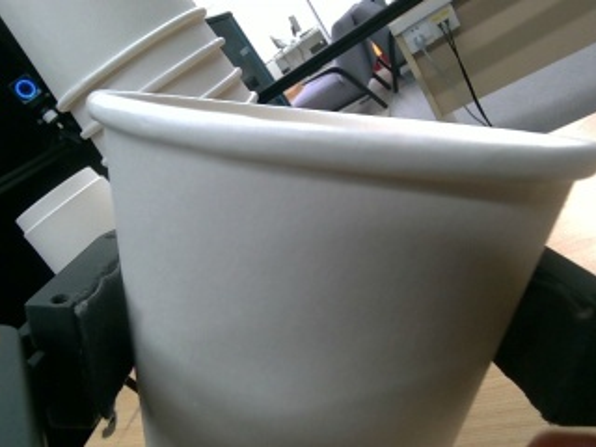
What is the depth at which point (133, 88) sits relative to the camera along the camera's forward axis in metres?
0.168

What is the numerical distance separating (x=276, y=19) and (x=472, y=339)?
5050 mm

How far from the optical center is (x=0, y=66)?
118.3 cm

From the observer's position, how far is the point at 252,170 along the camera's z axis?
0.151 feet

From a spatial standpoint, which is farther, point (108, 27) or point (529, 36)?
point (529, 36)

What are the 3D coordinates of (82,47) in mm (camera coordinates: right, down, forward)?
(-89, -73, 162)

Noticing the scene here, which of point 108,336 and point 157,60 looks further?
point 157,60

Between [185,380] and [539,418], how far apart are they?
0.241 meters

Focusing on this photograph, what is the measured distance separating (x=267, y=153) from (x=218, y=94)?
15.3 centimetres

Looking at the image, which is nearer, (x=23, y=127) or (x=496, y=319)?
(x=496, y=319)

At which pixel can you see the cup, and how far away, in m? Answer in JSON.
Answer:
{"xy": [328, 298], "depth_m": 0.052}

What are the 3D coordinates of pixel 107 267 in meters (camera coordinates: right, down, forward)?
(-0.035, 0.008, 0.072)

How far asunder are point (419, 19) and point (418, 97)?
1668 millimetres

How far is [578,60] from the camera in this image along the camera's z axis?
2.071 metres

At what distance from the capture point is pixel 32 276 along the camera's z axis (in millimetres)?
1068

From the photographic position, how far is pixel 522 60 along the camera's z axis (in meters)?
1.398

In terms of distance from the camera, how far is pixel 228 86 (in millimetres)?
188

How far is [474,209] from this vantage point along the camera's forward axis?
49mm
